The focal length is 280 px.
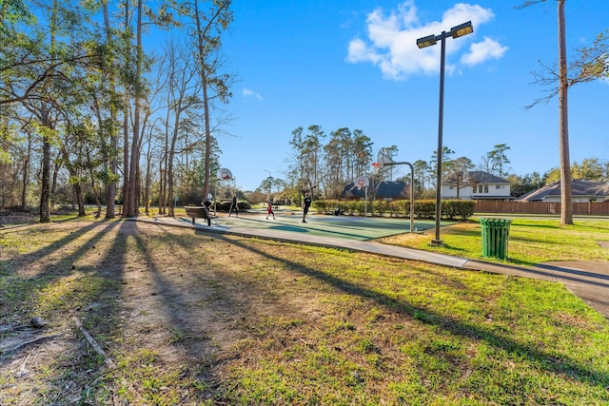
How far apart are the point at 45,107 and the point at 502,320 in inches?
656

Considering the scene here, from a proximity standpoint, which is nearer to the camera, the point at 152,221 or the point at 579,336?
the point at 579,336

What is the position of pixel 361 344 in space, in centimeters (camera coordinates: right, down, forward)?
(52, 131, 256)

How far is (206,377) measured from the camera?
6.78ft

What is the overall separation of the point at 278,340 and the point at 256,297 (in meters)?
1.24

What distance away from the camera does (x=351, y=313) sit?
3254 millimetres

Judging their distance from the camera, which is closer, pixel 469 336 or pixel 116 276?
pixel 469 336

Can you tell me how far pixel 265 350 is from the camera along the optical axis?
2.45 metres

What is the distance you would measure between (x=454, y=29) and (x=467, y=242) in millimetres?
5815

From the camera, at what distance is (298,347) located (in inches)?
98.6

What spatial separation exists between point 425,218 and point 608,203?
25402mm

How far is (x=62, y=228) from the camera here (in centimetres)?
1111

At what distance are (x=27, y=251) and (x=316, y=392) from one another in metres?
7.94

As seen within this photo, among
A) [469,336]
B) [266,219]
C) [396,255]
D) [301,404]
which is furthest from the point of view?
[266,219]

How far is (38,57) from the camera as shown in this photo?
7145mm

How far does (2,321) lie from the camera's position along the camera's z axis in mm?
2910

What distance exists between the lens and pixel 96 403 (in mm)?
1781

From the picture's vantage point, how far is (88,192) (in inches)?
1617

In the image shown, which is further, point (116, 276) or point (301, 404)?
point (116, 276)

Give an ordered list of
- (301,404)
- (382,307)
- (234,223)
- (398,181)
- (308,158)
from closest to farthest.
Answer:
(301,404), (382,307), (234,223), (308,158), (398,181)

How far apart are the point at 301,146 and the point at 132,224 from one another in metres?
32.7

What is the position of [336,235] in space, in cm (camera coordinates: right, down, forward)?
(114, 116, 989)

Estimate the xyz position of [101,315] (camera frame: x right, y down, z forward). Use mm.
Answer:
(-2306, 1275, 3143)
